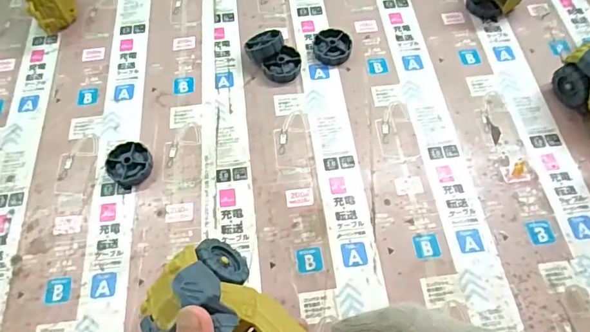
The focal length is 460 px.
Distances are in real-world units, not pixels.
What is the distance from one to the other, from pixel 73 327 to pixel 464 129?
0.368 metres

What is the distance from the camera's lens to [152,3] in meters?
0.506

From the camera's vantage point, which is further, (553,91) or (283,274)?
(553,91)

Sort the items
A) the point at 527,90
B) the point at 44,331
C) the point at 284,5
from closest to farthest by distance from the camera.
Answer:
the point at 44,331
the point at 527,90
the point at 284,5

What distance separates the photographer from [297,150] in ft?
1.357

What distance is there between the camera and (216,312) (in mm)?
261

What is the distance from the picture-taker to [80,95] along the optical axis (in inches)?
17.69

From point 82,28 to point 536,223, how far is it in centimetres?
48.9

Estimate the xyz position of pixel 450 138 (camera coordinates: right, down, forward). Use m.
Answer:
(0.143, -0.026, 0.418)

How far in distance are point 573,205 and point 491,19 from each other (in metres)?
0.217

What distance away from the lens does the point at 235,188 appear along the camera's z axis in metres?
0.394

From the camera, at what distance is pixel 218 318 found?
0.854ft

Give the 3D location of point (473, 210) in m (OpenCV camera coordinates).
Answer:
(0.151, 0.038, 0.386)

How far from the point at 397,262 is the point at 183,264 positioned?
0.573 ft

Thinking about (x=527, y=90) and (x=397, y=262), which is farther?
(x=527, y=90)

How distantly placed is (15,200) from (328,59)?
0.314 meters

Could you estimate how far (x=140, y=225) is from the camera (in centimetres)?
38.1

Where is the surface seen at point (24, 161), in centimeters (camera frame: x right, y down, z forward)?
(-24.8, -0.4, 41.8)

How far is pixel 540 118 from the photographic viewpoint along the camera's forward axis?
42.6 centimetres

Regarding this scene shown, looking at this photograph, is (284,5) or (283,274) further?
(284,5)

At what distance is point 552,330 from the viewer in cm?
33.9

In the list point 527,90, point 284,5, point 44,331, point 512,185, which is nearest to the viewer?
point 44,331

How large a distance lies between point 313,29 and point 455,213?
0.240 metres
